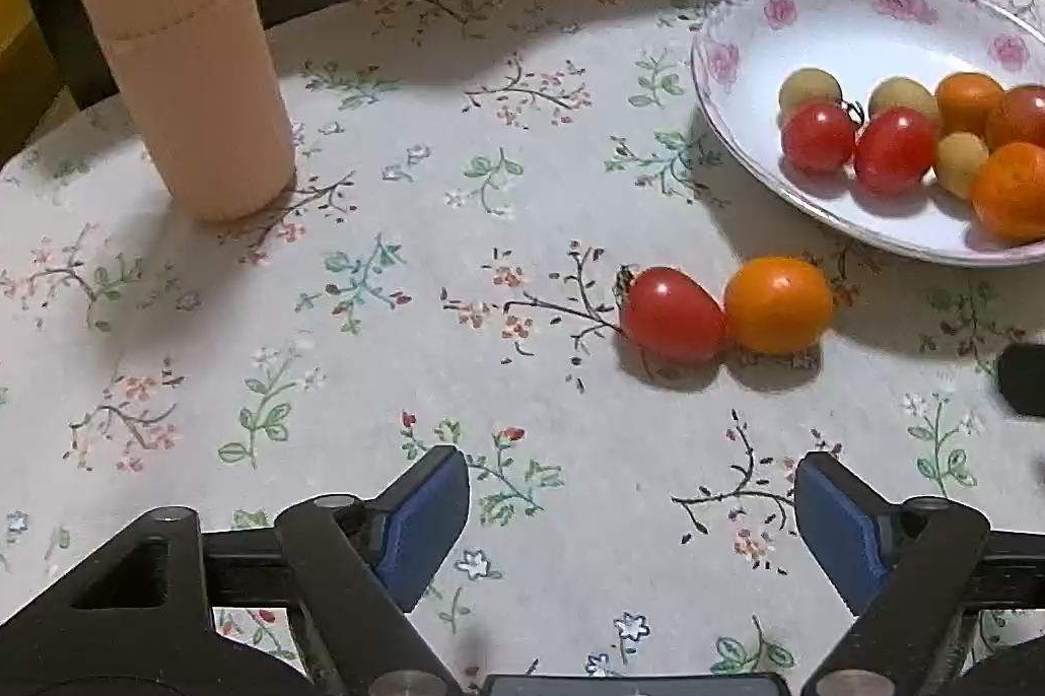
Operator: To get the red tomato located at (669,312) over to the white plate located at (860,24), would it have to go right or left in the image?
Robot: right
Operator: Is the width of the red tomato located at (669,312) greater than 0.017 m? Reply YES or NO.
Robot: YES
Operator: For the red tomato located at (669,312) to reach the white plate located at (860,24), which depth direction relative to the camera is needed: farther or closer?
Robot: farther
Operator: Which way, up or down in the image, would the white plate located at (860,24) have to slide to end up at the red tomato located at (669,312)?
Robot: down
